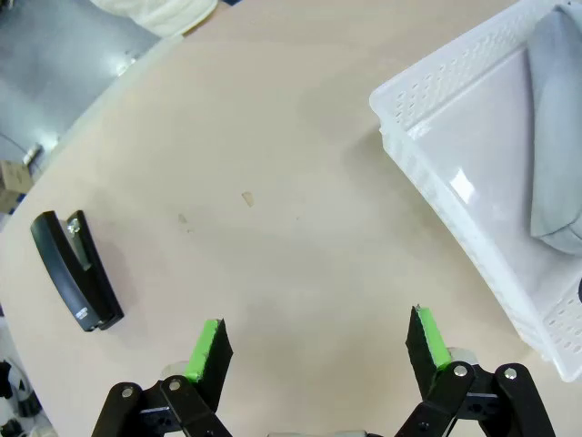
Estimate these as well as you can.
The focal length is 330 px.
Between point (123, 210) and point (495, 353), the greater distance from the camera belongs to point (123, 210).
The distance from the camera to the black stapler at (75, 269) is 246mm.
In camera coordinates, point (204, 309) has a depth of 256mm.
